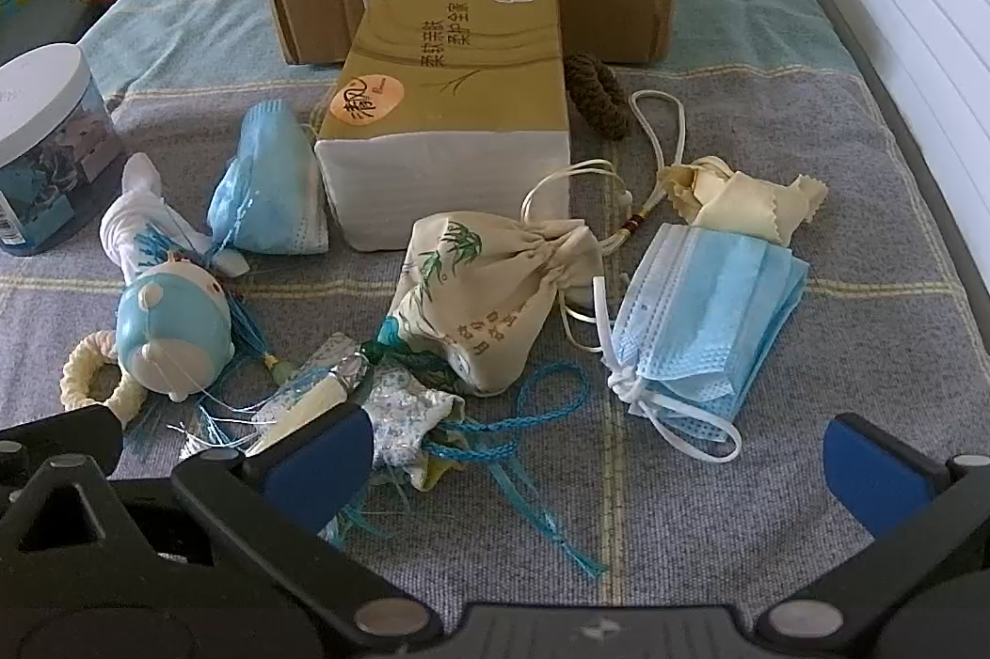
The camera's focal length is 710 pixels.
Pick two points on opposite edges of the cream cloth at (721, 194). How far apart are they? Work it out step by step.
True size ≈ 6.5 cm
Endpoints: (659, 181), (814, 215)
Size in pixels = √((814 - 659)² + (215 - 181)²) = 159 px
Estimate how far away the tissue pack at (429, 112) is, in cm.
27.0
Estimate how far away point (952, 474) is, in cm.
8.7
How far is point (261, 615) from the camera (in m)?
0.052
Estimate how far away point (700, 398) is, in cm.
21.0
